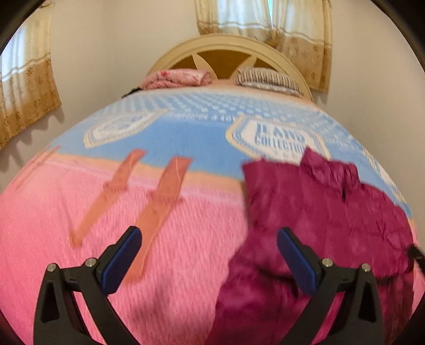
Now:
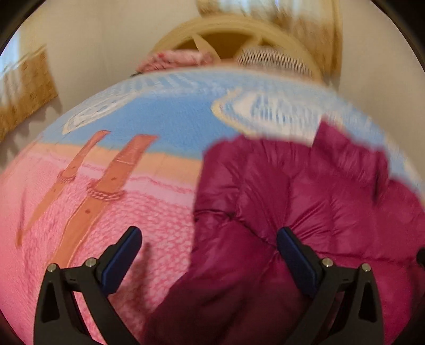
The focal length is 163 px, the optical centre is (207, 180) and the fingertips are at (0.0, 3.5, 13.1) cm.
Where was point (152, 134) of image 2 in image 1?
[187, 157]
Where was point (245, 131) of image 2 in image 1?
[253, 157]
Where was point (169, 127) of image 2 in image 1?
[198, 151]
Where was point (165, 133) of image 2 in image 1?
[195, 156]
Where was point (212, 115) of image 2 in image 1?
[227, 142]
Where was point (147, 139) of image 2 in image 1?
[184, 161]
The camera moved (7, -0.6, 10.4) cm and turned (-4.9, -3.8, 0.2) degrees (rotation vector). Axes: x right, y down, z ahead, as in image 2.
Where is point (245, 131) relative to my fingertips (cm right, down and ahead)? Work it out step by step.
Match in image 1: (253, 157)
Lens distortion: small
Corrected for the turn = (253, 157) rotated by (4.9, 3.8, -0.2) degrees = (266, 142)
Shift in x = 266 - 245 = 21 px
Pixels from centre = 266 - 207 = 59 px
Depth = (focal length · move right - pixels from centre · move ahead) / shift = (163 · 7 - 59 · 10.4) / 21 = (1141 - 613.6) / 21 = 527.4 / 21 = 25.1 cm
Right of the camera ≈ 6.1 cm
Down from the camera ≈ -7.9 cm
Offset = (right, down, depth) - fingertips = (6.1, -7.9, 25.1) - (0.0, 3.5, 13.1) = (6.1, -11.4, 12.0) cm
Would the fingertips close on that exact spot? no
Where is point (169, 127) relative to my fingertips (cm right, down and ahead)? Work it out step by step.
Match in image 1: (198, 151)
Lens distortion: small
Corrected for the turn = (198, 151) rotated by (4.9, 3.8, -0.2) degrees = (209, 136)
Shift in x = 209 - 169 = 40 px
Pixels from centre = 209 - 207 = 2 px
Depth = (focal length · move right - pixels from centre · move ahead) / shift = (163 · 7 - 2 · 10.4) / 40 = (1141 - 20.8) / 40 = 1120.2 / 40 = 28.0 cm
Right of the camera ≈ -6.9 cm
Down from the camera ≈ -9.8 cm
Offset = (right, down, depth) - fingertips = (-6.9, -9.8, 28.0) - (0.0, 3.5, 13.1) = (-6.9, -13.3, 14.9) cm
Would the fingertips close on that exact spot? no
